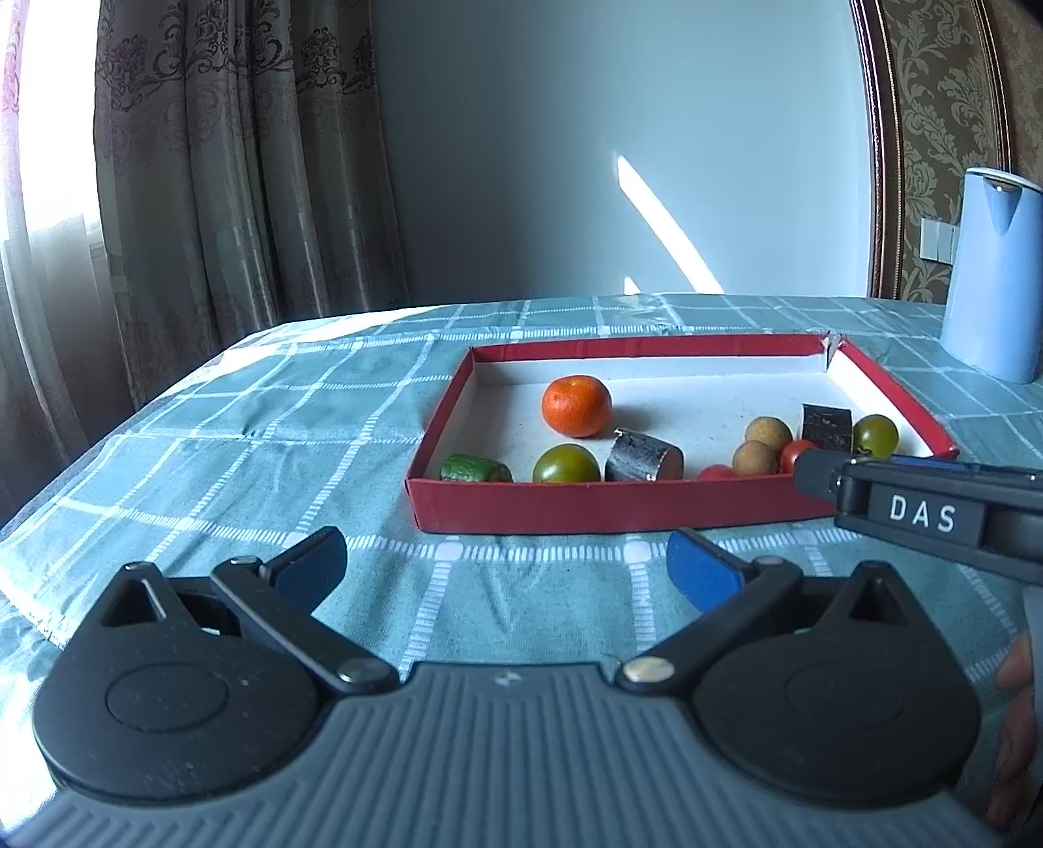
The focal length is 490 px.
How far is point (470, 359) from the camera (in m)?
0.384
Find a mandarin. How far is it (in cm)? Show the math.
Location: (577, 404)
Edge pixels: (541, 406), (611, 406)
Apparent size = 611 - 541 = 70 px
Actual size ≈ 4.5 cm
Distance from the camera = focal length × actual size / apparent size = 490 × 4.5 / 70 = 31.5 cm
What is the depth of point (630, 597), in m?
0.193
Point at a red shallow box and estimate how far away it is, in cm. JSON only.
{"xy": [693, 393], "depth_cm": 35.1}
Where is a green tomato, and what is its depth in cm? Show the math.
Location: (566, 463)
Edge pixels: (536, 463), (598, 463)
Apparent size = 598 - 536 = 62 px
Actual size ≈ 3.1 cm
Distance from the camera = focal length × actual size / apparent size = 490 × 3.1 / 62 = 24.5 cm
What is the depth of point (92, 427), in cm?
60.7
